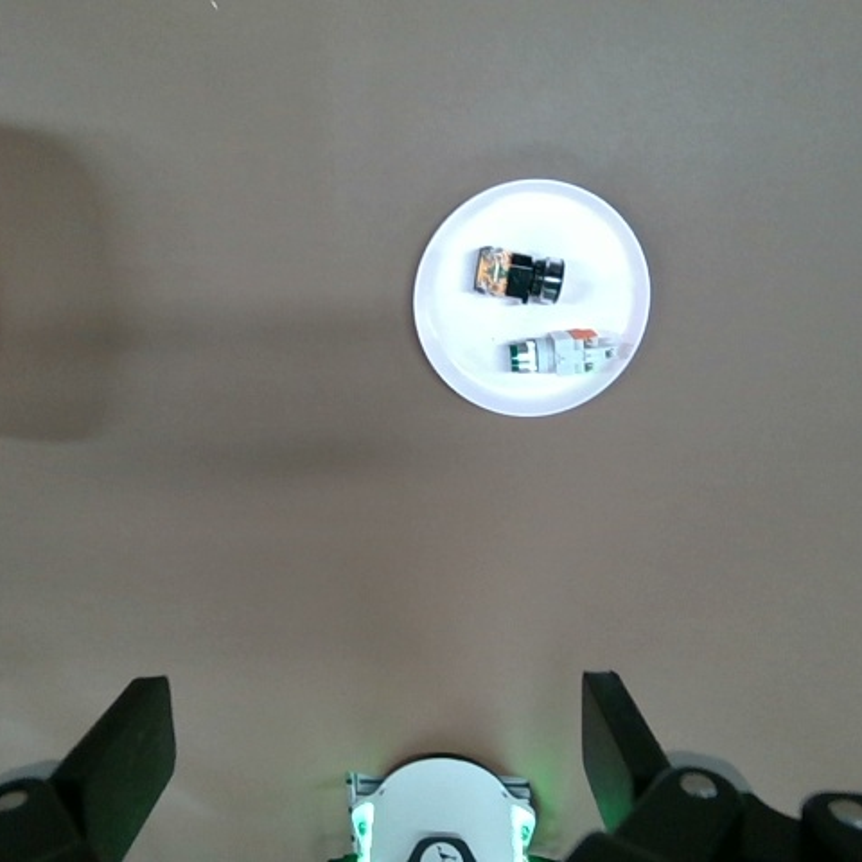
I need to point straight at the switch at (514, 275). How much left/right, how much up/down? (Unit: millimeters) Digits only. Use signs: + is right and down.
(83, -136)
What's the depth of the switch at (514, 275) in this frame? (Unit: millimeters) Digits only.
522
